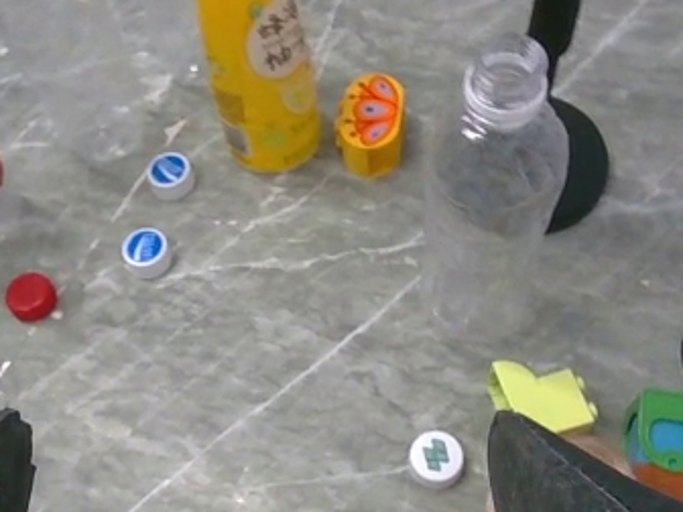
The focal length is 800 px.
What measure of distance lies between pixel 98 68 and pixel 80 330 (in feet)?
0.552

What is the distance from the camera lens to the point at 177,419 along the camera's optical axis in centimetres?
46.4

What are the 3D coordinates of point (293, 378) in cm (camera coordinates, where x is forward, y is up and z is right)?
(47.3, -7.4, -2.9)

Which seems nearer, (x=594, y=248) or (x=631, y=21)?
(x=594, y=248)

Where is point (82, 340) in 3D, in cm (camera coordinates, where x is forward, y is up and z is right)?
(49.5, -5.3, -16.5)

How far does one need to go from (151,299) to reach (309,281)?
10.3cm

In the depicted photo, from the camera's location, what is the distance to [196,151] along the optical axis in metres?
0.570

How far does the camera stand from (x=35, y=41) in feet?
1.555

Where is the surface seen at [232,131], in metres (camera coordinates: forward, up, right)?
(0.525, 0.081, -0.071)

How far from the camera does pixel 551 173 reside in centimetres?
35.1

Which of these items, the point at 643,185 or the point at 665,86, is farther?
the point at 665,86

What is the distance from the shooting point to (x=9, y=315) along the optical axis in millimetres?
508

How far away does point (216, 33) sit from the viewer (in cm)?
45.7

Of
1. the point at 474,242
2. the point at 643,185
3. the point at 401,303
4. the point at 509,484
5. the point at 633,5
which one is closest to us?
the point at 509,484

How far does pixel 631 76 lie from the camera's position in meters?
0.578

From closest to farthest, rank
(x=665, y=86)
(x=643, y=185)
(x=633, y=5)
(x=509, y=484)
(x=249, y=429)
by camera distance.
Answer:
(x=509, y=484) → (x=249, y=429) → (x=643, y=185) → (x=665, y=86) → (x=633, y=5)

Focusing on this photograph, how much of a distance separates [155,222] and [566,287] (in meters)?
0.269

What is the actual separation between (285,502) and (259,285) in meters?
0.141

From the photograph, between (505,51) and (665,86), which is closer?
(505,51)

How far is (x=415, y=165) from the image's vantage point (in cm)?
55.0

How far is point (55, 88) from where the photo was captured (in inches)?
20.01

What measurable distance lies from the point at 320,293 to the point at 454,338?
0.287 feet

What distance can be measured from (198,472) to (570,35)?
1.025 ft
